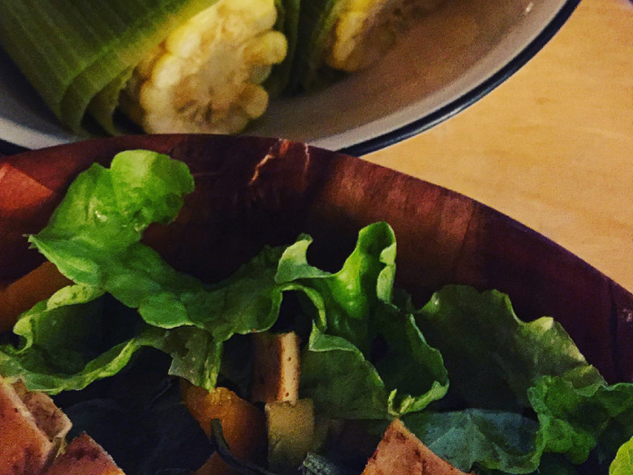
Could you check if the ruffled lettuce leaf at 162,290 is closer to the camera than 80 centimeters?

yes

Which is farther from the spot the photo was taken from, the green corn husk at 92,1 or the green lettuce leaf at 498,348? Tell me briefly.

The green corn husk.

What's the distance to the surface at 541,303 from the camera position? Tell me briefly.

Depth: 29.7 centimeters.

Which is closer: the surface at 276,373, the surface at 417,57? Tell me briefly.

The nearer one is the surface at 276,373.

Distance of the surface at 311,205 from the lens? Tell me briefly.

Roughly 31.3 centimeters from the viewpoint.

